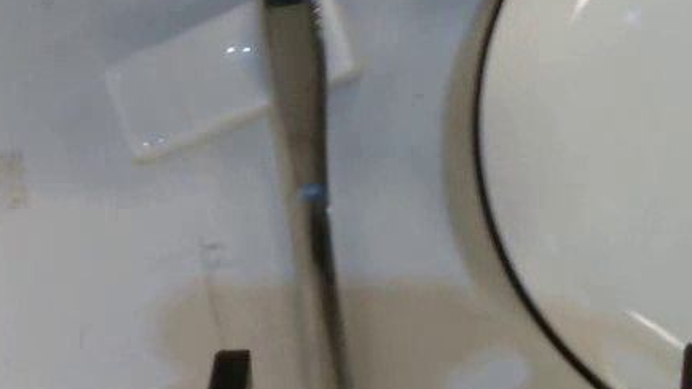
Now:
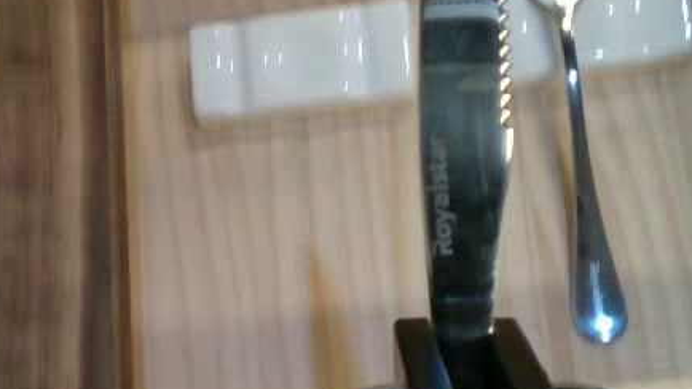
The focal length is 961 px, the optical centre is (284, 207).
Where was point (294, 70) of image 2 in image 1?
out of view
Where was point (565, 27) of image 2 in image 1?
out of view
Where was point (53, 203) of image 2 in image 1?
out of view
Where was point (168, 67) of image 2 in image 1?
out of view
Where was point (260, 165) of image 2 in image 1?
out of view
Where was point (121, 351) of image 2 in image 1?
out of view
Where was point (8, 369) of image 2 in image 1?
out of view
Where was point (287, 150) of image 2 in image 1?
out of view
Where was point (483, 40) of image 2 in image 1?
moved
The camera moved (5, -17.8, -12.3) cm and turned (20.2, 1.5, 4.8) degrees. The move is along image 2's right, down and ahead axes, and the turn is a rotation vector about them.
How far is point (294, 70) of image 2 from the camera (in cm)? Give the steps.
Match in image 1: out of view, so can't triangulate
Estimated depth ≈ 44.4 cm
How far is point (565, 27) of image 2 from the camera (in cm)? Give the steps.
Match in image 1: out of view, so can't triangulate
Estimated depth ≈ 42.4 cm
